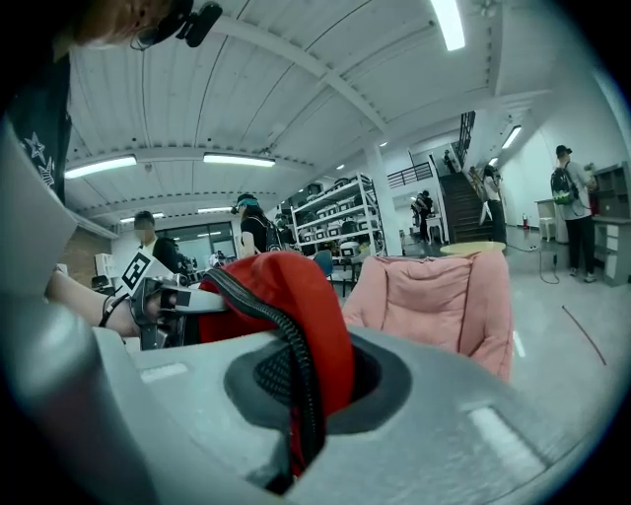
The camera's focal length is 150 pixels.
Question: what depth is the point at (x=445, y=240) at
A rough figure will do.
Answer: The point at (x=445, y=240) sits 335 centimetres from the camera.

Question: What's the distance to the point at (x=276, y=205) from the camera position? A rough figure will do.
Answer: The camera sees the point at (x=276, y=205) at a depth of 497 centimetres.

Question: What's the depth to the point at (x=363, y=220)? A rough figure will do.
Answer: Relative to the camera, the point at (x=363, y=220) sits at a depth of 263 centimetres.

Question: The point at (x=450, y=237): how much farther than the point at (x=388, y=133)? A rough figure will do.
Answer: The depth of the point at (x=450, y=237) exceeds that of the point at (x=388, y=133) by 101 centimetres.

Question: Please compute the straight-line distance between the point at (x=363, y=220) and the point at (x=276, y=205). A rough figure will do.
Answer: The actual distance between the point at (x=363, y=220) and the point at (x=276, y=205) is close to 341 centimetres.

